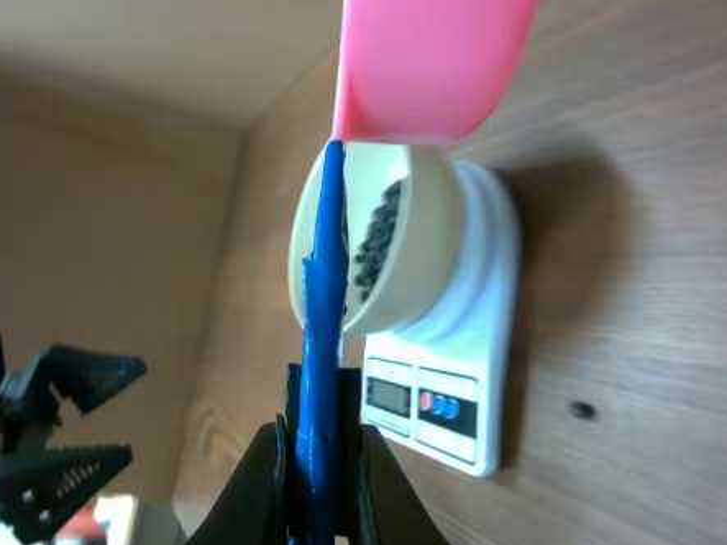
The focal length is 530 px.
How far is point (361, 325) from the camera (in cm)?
33.8
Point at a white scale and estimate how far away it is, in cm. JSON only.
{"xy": [435, 363], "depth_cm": 38.0}
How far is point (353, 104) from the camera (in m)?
0.120
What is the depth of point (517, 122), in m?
0.388
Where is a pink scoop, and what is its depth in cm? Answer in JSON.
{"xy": [435, 12], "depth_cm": 11.1}
